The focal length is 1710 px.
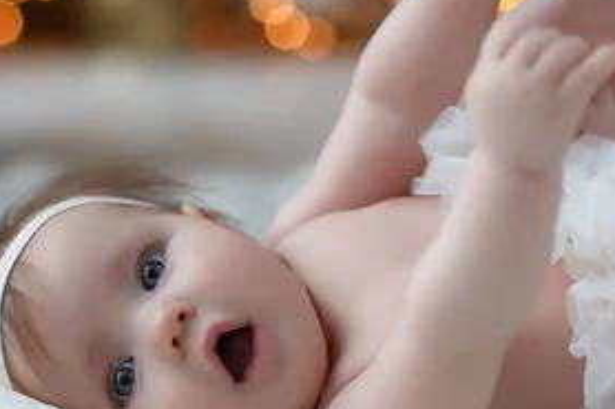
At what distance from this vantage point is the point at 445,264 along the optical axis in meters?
0.73

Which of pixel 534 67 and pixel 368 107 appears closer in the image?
pixel 534 67

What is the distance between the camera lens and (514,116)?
67 centimetres

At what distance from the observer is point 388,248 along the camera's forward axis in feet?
2.95

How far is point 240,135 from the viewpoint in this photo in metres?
2.52

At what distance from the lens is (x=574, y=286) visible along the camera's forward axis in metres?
0.82

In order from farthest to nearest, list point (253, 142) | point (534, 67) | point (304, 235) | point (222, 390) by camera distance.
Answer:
point (253, 142), point (304, 235), point (222, 390), point (534, 67)

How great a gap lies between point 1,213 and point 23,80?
8.73 ft

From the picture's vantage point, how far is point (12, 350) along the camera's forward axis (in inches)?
33.1

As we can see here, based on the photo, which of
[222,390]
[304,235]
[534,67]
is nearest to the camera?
[534,67]

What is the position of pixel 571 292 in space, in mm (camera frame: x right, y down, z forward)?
(127, 43, 818)

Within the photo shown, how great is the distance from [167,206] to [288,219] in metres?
0.09

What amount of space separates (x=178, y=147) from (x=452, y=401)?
1655 millimetres

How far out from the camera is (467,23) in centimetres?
95

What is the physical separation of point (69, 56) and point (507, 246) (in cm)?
358

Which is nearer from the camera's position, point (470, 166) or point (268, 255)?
point (470, 166)

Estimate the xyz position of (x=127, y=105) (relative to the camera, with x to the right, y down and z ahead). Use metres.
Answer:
(-0.32, -0.18, 3.05)

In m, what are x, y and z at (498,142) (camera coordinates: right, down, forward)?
(0.08, -0.02, 0.68)

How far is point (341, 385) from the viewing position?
0.83 meters

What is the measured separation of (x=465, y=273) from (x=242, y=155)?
1.55m

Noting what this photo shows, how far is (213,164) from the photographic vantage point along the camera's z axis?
2.14 metres

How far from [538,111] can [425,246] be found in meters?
0.24

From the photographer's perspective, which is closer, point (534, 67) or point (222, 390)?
point (534, 67)
